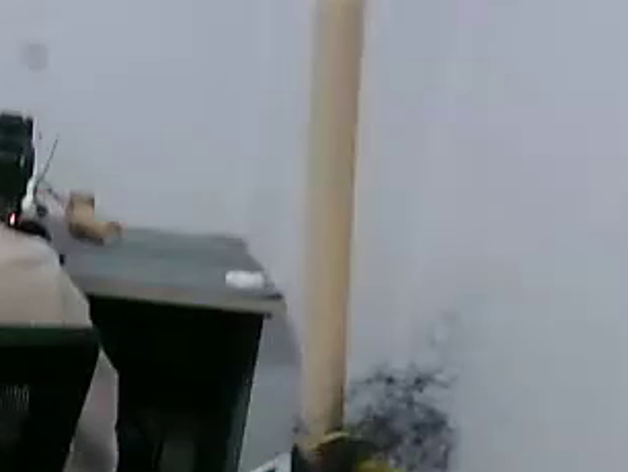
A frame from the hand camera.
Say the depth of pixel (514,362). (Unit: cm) Looks like 141.8 cm.
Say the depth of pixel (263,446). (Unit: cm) Looks like 196.8 cm.
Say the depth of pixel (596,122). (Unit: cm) Looks like 132.6 cm.
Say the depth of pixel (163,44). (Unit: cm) Looks like 196.7 cm.
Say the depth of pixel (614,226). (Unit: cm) Looks like 124.4 cm.
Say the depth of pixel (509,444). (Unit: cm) Looks like 139.7 cm.
